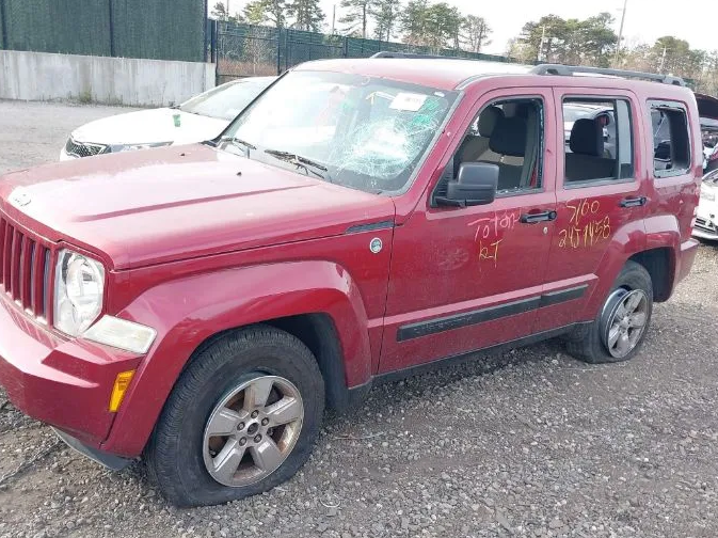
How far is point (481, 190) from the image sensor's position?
3387 millimetres

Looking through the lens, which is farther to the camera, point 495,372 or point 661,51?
point 661,51

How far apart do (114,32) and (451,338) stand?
18.4 m

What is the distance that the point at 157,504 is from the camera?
3014mm

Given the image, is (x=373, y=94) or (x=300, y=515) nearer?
(x=300, y=515)

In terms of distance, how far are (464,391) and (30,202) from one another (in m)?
2.68

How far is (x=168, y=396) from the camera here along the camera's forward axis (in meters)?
2.76

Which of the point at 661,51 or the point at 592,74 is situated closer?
the point at 592,74

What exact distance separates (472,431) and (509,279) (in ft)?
2.85

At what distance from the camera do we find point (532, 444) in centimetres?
386

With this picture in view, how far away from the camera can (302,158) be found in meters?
3.75

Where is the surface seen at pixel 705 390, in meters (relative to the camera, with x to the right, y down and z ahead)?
(2.34, 0.82, 4.82)

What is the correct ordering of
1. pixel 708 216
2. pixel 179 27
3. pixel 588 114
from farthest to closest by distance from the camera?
1. pixel 179 27
2. pixel 708 216
3. pixel 588 114

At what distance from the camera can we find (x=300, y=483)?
3.29 m

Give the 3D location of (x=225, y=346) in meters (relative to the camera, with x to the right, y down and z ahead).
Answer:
(-0.54, 0.31, 2.86)

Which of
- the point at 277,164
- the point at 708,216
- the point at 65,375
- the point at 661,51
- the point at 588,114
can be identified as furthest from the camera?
the point at 661,51

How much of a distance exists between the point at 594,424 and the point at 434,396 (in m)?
0.94

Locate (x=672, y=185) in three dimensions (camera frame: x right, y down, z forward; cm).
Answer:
(215, -57, 494)

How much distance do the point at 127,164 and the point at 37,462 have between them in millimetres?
1530

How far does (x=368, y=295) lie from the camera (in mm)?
3306

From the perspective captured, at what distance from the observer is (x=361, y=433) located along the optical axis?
3.78 m

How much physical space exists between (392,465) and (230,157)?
6.17 ft

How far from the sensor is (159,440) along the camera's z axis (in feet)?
9.26
